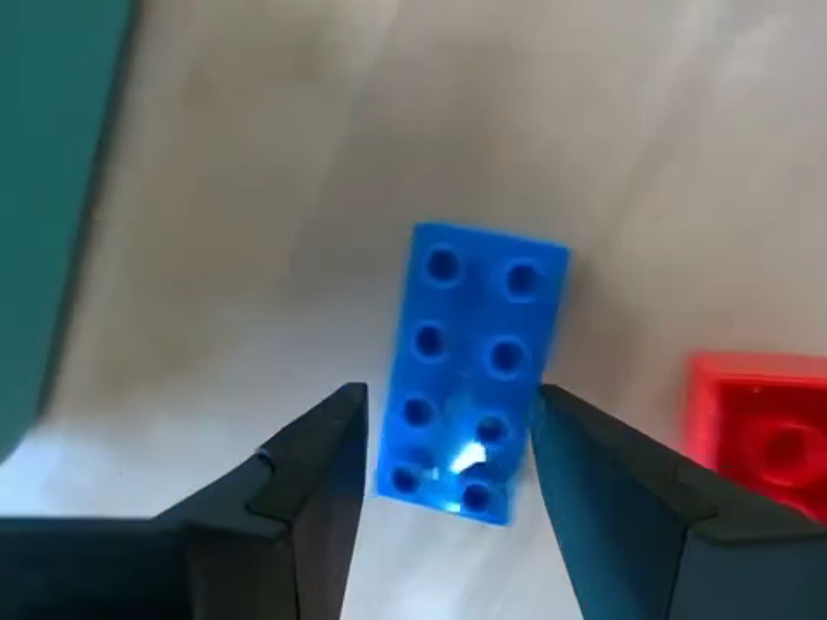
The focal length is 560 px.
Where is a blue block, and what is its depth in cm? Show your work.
Pixel: (486, 276)
Endpoints: (442, 508), (493, 234)
Size in pixels = √((493 − 442)² + (508 − 234)²) = 279 px
Actual size ≈ 5.8 cm
Distance = focal length × actual size / size in pixels = 560 × 5.8 / 279 = 11.6 cm
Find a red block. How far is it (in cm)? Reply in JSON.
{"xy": [789, 412], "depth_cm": 11.0}
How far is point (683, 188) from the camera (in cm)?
12.3
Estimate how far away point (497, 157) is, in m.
0.129
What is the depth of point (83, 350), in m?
0.161
